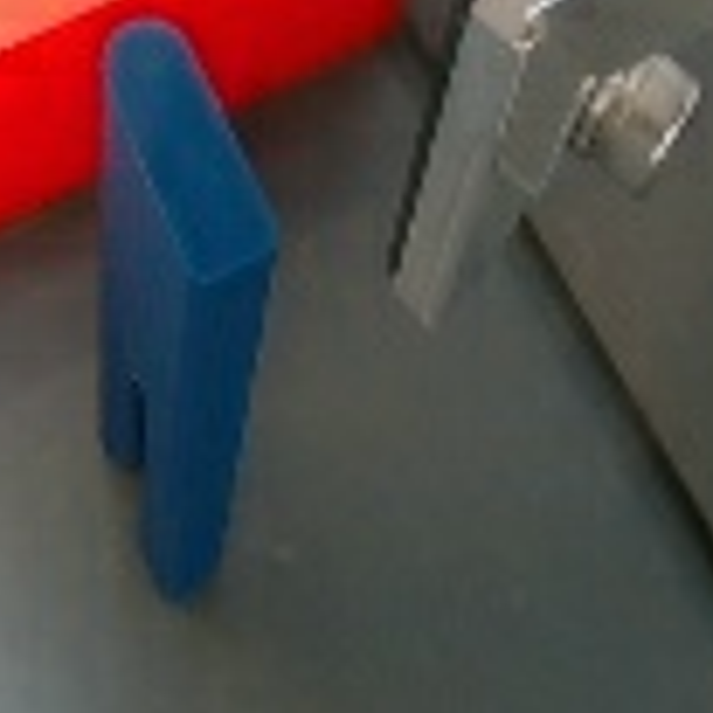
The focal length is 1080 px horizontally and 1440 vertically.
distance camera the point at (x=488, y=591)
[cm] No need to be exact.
I'd say 26 centimetres.
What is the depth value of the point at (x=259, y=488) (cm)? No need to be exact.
Roughly 26 centimetres from the viewpoint.
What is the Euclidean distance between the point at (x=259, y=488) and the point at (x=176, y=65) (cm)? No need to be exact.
They're about 10 centimetres apart.
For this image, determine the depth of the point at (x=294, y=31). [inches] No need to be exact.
Looks like 11 inches.
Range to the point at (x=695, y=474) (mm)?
Maybe 269 millimetres.
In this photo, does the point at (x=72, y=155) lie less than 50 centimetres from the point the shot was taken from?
yes
